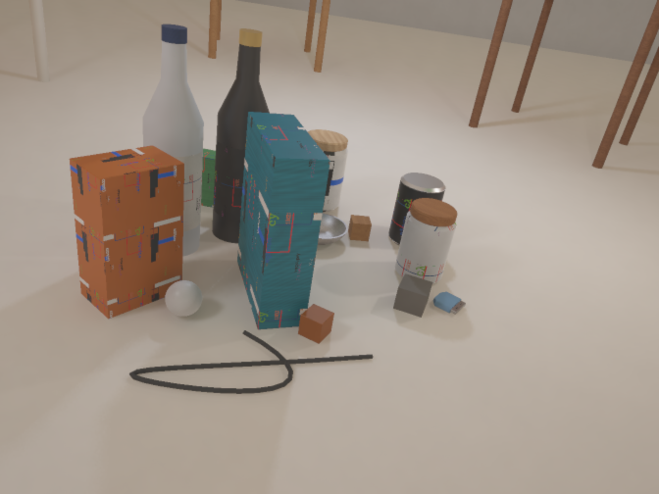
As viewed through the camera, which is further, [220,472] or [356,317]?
[356,317]

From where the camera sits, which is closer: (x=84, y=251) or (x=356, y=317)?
(x=84, y=251)

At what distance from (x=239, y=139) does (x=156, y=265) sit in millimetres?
212

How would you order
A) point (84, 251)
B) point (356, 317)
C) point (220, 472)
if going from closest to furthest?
point (220, 472), point (84, 251), point (356, 317)

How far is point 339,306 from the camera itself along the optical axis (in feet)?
2.393

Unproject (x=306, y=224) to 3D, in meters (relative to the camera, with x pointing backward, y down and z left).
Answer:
(-0.607, -0.025, 0.025)

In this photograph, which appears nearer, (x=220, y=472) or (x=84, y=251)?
(x=220, y=472)

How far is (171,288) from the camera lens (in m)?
0.648

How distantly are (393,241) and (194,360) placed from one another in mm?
422

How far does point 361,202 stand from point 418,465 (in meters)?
0.599

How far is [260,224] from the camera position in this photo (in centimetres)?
63.2

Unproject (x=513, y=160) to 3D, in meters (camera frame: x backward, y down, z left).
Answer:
(-1.427, -0.229, -0.485)

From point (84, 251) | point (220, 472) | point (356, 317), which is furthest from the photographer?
point (356, 317)

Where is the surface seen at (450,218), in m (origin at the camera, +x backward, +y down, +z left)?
(-0.757, -0.041, -0.169)

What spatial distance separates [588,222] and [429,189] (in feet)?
1.545

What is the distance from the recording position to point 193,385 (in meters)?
0.561

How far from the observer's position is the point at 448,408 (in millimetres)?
590

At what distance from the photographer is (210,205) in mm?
927

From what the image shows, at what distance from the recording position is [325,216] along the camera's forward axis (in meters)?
0.913

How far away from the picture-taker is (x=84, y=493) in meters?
0.449

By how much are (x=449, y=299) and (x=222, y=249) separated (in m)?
0.339

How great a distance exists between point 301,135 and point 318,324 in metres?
0.221

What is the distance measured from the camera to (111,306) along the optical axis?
2.085 feet
